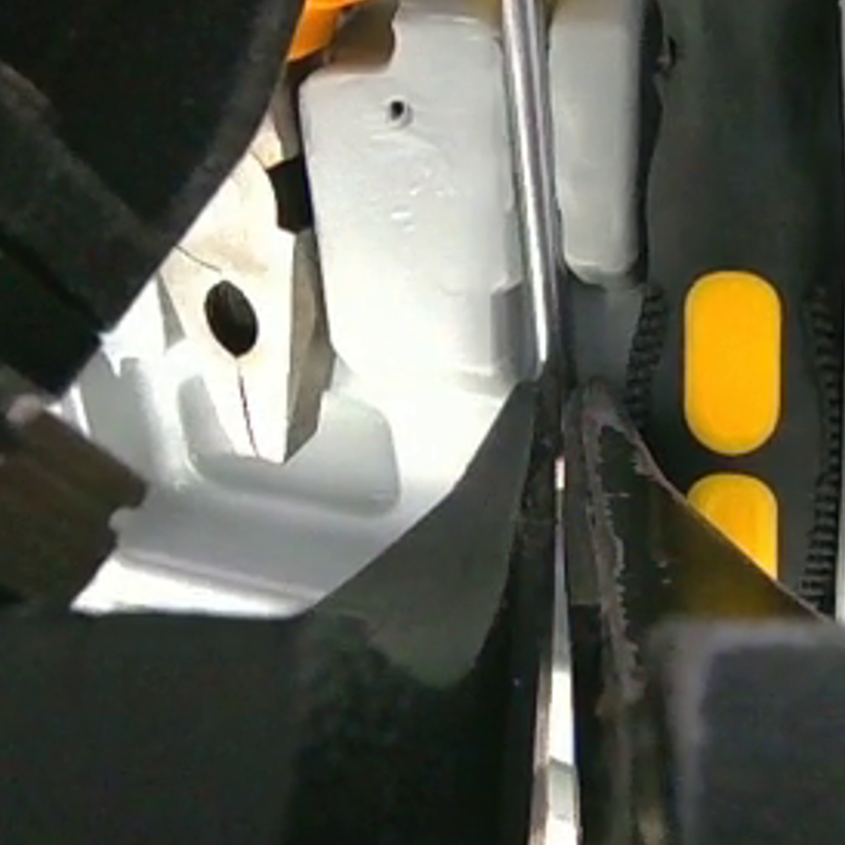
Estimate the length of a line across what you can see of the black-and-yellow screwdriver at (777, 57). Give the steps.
Actual size ≈ 1.8 cm
Edges: (662, 55), (841, 59)
Apparent size = √((841 - 662)² + (59 - 55)²) = 179 px
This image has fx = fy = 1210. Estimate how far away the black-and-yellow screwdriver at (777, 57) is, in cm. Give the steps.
Distance from the camera = focal length · actual size / apparent size = 1210 · 1.8 / 179 = 12.2 cm
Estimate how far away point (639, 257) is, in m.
0.139
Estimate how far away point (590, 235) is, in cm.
13.8
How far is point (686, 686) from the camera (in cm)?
3.3
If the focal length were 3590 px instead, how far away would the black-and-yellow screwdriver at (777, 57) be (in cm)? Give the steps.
Distance from the camera = focal length · actual size / apparent size = 3590 · 1.8 / 179 = 36.1 cm
